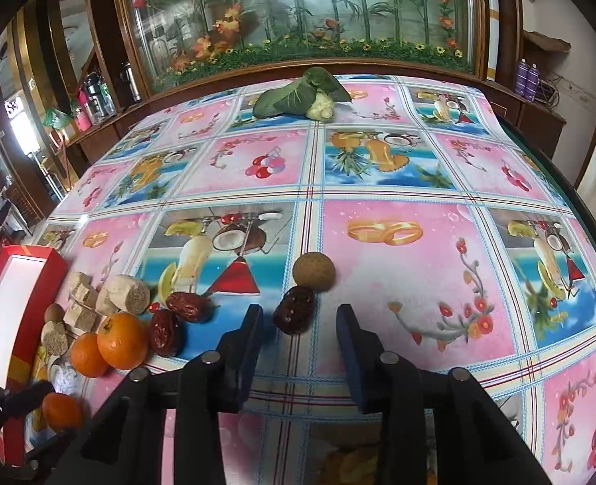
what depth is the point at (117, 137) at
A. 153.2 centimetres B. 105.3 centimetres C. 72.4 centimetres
B.
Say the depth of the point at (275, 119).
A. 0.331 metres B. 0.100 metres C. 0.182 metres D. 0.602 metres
A.
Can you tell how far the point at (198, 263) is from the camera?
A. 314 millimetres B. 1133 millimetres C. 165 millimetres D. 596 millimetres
C.
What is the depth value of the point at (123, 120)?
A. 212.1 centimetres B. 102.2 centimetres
B.
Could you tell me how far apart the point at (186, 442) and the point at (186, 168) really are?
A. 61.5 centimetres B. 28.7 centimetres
B.
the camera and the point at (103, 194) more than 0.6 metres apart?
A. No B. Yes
A.
